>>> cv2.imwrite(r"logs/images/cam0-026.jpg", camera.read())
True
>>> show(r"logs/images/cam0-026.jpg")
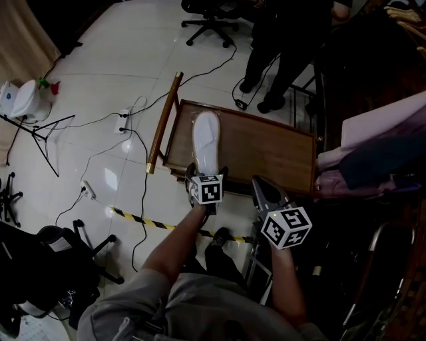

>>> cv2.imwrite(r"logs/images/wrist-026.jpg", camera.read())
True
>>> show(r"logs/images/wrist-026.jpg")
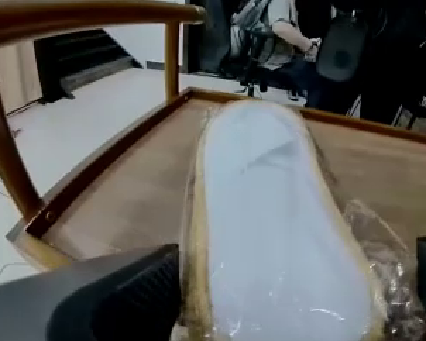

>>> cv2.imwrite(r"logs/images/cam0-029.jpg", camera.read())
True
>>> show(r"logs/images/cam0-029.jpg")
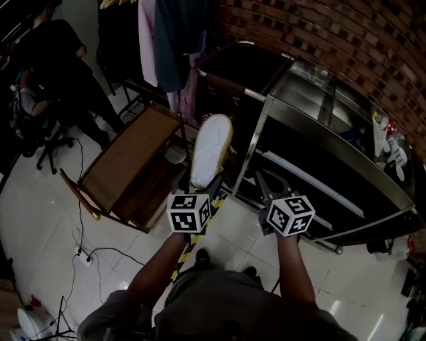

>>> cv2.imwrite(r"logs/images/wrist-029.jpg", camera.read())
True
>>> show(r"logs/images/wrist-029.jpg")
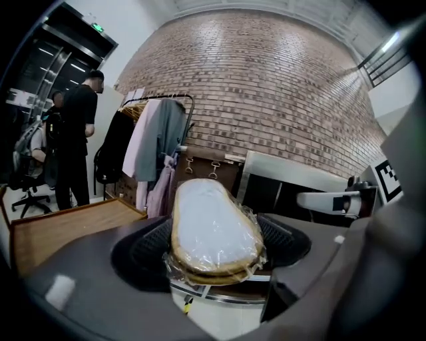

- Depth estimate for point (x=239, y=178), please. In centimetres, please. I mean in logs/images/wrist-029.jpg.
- 36.3 centimetres.
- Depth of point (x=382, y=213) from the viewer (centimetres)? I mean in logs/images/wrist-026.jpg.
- 14.4 centimetres.
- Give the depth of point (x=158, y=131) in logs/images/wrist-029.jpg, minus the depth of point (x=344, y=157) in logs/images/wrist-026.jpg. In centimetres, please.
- 30.4 centimetres.
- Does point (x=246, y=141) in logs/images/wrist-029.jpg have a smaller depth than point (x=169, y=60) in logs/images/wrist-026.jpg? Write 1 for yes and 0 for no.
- 0
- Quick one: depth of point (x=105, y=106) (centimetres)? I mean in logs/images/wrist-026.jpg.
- 199.4 centimetres.
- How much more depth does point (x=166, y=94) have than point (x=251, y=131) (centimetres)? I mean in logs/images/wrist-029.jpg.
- 17.0 centimetres.
